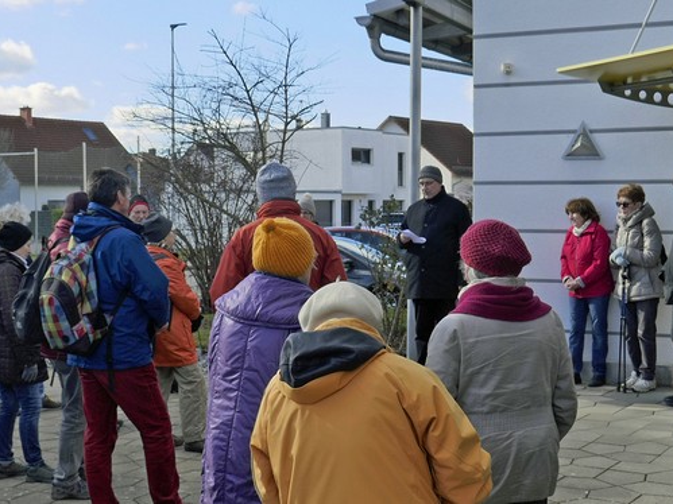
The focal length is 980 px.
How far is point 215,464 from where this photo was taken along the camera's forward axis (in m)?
3.93

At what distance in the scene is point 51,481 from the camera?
20.7 ft

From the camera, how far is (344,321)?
3.00 meters

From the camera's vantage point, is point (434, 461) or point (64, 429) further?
point (64, 429)

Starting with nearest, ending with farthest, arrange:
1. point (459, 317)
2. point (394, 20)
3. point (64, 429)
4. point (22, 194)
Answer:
point (459, 317) → point (64, 429) → point (394, 20) → point (22, 194)

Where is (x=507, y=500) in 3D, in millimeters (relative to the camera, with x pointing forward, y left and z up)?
(3667, -642, -933)

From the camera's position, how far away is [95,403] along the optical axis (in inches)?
204

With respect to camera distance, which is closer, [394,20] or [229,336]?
[229,336]

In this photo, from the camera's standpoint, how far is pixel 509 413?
145 inches

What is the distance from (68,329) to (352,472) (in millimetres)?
2544

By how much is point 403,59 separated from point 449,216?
330 centimetres

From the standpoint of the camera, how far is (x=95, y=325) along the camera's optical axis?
501 centimetres

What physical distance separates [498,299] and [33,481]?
13.1ft

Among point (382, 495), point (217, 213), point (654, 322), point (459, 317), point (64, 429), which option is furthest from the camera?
point (217, 213)

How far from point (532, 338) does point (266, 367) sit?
1.03m

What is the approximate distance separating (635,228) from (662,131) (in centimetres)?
94

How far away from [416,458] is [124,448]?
15.7 feet

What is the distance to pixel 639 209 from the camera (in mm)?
8614

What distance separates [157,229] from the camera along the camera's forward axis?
6.96 m

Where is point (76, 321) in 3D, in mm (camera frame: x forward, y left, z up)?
(4956, 1328, -354)

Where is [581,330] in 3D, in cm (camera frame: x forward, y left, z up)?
(916, -230, -74)

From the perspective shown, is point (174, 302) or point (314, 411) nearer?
point (314, 411)

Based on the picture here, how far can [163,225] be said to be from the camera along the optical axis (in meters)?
7.00
